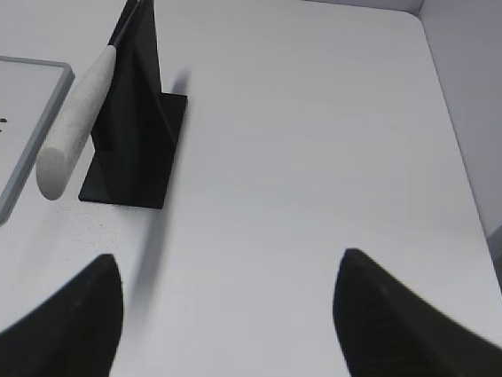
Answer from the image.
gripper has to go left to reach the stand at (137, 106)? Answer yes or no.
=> yes
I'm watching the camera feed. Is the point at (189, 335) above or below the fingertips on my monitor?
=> Below.
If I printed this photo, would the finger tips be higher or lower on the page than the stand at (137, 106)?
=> Lower.
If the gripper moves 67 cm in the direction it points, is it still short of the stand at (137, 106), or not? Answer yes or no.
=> no
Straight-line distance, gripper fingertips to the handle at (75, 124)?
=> Roughly 7.4 in.
